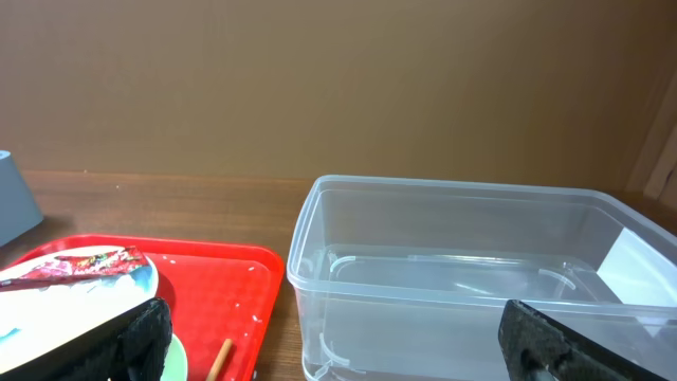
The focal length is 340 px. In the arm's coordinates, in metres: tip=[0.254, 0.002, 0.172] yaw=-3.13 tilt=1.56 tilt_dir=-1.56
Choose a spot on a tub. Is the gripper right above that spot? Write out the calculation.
Tub: at (465, 266)
Spot straight below the gripper: below the image
Offset right in the image ~ 0.160 m
Offset up in the image ~ 0.261 m
Image right, in the arm's axes = (cos(yaw), sin(yaw)) = (cos(-3.13), sin(-3.13)) = (-1.000, -0.012)
Image up, in the arm's axes = (-sin(yaw), cos(yaw)) = (0.012, -1.000)
Move = offset right * image right + offset up * image up = 0.160 * (-1.000, -0.012) + 0.261 * (0.012, -1.000) = (-0.157, -0.263) m
Goal = tip + move = (0.254, 0.002) + (-0.157, -0.263) = (0.097, -0.261) m
Distance to move = sqrt((-0.157)**2 + (-0.263)**2) = 0.306 m
Lined up (within 0.02 m)? 0.306 >= 0.02, so no
